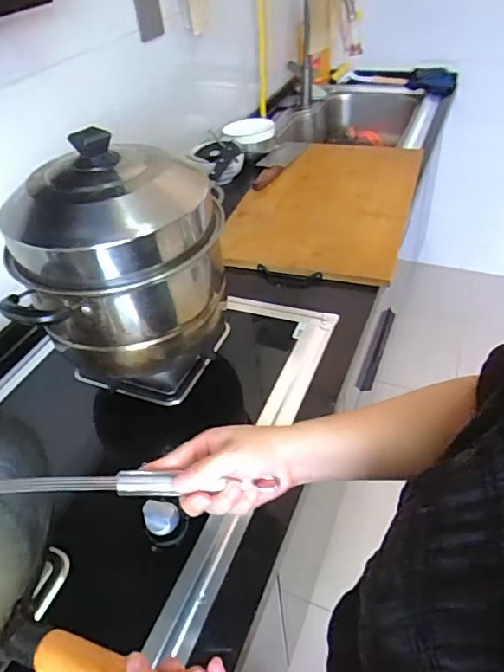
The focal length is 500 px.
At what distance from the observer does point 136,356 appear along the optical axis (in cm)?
64.1

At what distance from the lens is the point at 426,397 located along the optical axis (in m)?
0.433

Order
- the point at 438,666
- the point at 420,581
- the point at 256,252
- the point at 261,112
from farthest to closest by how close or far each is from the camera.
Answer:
the point at 261,112 → the point at 256,252 → the point at 420,581 → the point at 438,666

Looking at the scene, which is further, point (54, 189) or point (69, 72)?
point (69, 72)

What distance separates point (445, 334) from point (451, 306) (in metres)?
0.124

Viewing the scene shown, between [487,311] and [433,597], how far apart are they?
220.3 cm

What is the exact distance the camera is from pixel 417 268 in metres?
2.123

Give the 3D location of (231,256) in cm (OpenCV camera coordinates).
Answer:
(-4.1, -16.0, 100.4)

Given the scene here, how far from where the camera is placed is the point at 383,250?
97.1 cm

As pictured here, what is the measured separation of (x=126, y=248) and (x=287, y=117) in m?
1.297

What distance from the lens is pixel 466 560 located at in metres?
0.234

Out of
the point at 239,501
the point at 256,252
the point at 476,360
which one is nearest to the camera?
the point at 239,501

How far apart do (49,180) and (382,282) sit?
58.5 centimetres

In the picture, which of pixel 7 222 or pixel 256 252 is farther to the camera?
pixel 256 252

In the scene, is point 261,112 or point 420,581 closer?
point 420,581

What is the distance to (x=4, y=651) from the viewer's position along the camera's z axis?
369mm

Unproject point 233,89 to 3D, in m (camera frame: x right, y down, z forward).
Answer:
(-0.074, -0.986, 1.994)

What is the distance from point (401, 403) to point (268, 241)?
66.3 centimetres

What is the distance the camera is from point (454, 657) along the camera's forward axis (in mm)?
209

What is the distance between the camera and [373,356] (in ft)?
4.127

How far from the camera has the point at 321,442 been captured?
416mm

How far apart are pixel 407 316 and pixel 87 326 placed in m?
1.777

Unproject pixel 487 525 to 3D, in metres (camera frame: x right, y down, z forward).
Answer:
(0.112, 0.090, 0.237)
